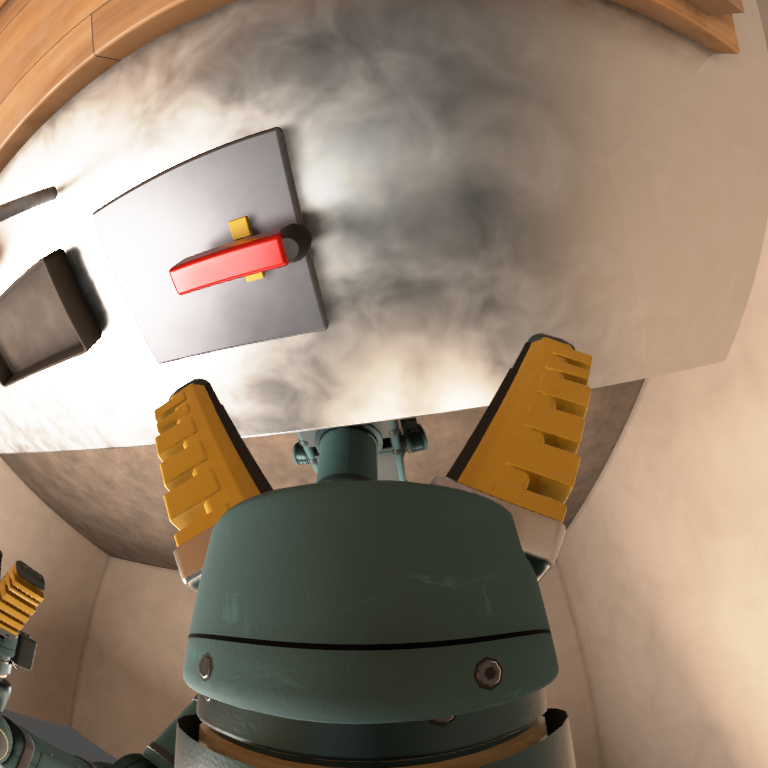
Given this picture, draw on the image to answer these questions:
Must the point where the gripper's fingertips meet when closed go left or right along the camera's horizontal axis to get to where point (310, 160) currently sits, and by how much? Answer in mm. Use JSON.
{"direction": "left", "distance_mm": 50}

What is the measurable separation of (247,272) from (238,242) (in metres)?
0.03

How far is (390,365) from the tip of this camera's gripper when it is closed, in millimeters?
214

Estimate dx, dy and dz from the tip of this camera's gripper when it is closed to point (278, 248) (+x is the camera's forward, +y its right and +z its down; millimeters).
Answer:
(78, -63, -91)

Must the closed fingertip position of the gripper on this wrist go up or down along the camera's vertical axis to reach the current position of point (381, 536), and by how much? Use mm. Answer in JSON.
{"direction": "down", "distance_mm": 17}

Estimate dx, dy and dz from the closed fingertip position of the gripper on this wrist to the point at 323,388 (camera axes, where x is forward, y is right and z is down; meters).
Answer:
(0.228, -0.058, 0.003)

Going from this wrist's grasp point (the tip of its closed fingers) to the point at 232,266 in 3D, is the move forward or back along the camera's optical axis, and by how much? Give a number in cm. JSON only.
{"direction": "forward", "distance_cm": 8.3}

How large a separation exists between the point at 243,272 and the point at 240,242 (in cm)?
2.2

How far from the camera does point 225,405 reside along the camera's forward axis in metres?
0.36

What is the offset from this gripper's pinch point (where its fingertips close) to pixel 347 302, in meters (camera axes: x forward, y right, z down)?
(0.168, -0.026, -0.074)

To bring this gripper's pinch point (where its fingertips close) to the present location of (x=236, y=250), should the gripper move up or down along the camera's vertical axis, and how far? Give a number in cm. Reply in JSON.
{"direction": "up", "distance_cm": 9.2}

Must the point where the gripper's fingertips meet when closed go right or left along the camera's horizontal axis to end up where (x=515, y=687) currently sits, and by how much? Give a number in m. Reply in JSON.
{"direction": "right", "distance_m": 0.022}

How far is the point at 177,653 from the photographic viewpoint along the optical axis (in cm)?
236.2

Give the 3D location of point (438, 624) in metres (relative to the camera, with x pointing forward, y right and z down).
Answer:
(0.030, 0.006, 0.027)

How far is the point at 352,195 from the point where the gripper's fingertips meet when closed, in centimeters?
18.5

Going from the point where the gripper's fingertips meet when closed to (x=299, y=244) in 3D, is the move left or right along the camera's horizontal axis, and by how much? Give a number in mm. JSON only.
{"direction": "left", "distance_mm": 50}

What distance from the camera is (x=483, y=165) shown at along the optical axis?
212 millimetres

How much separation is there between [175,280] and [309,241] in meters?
0.10

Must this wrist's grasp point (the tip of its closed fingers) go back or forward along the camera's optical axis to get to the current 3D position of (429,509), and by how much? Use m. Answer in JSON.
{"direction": "back", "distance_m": 0.075}

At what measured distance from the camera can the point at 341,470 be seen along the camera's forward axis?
0.76 metres
